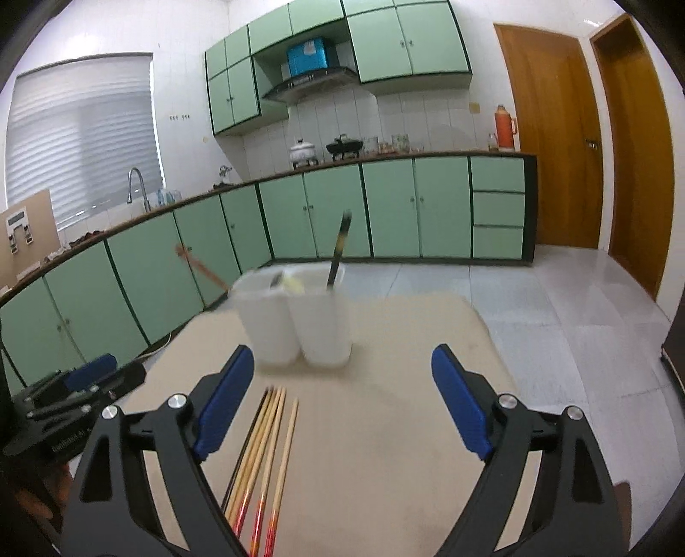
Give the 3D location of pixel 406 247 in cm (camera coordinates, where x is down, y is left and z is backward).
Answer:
(-23.1, -44.7, -183.2)

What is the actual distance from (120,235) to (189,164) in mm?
1196

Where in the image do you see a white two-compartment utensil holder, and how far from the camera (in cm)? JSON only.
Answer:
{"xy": [295, 317], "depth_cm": 31.8}

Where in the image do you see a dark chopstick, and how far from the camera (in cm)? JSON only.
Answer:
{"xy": [340, 248], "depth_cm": 25.2}

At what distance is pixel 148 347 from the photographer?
1.219 m

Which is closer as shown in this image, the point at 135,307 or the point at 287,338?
the point at 287,338

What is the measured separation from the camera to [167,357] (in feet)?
1.304

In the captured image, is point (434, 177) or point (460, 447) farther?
point (434, 177)

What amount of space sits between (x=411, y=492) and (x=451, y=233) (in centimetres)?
170.2

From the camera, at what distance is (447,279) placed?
5.163ft

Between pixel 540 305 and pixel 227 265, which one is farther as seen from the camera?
pixel 227 265

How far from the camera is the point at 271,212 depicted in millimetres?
2130

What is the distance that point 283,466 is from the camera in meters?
0.210

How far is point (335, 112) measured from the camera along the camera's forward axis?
2029 mm

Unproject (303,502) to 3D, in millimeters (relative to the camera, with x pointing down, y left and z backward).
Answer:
(202, 36, -173)

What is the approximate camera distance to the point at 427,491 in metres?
0.167

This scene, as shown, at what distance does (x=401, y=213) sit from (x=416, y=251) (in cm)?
29.4

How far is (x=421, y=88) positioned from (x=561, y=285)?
1.767 metres

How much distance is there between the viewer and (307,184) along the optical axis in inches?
74.60
